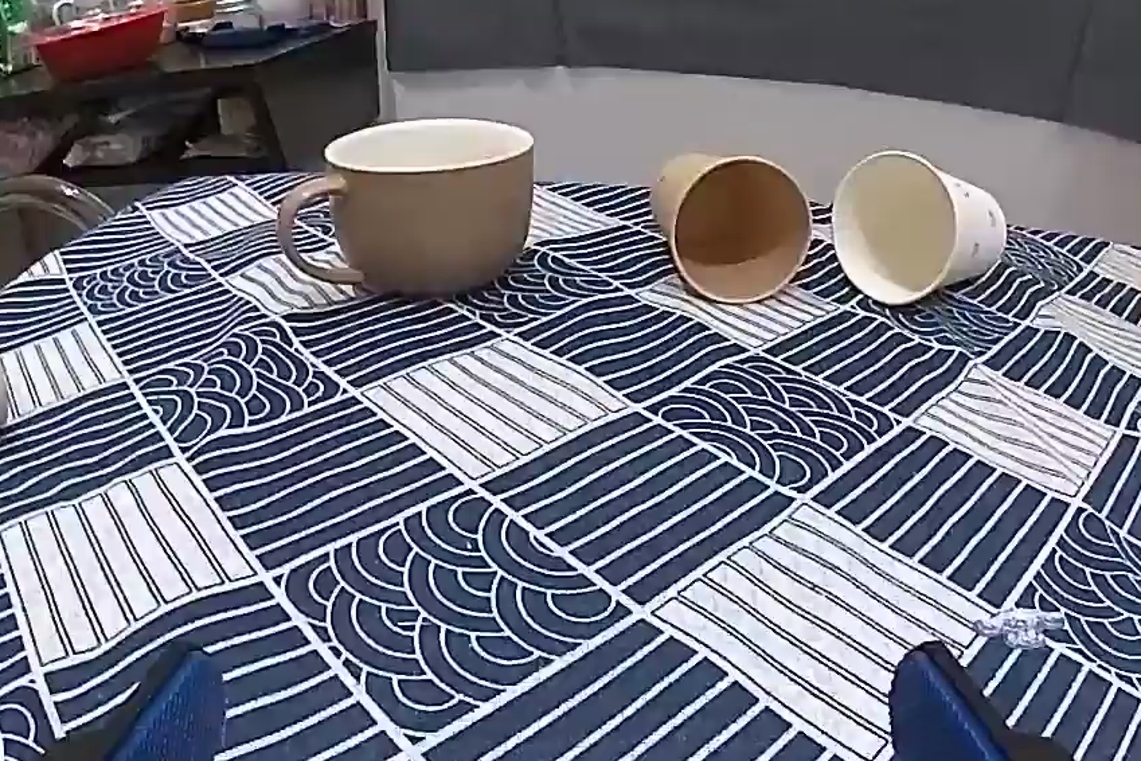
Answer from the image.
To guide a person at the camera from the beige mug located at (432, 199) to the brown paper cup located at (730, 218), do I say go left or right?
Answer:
Right.
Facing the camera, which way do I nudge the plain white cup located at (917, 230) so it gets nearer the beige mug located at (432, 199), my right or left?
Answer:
Right.
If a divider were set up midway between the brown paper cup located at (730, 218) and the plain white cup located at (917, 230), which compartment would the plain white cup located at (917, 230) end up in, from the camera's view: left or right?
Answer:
Right.
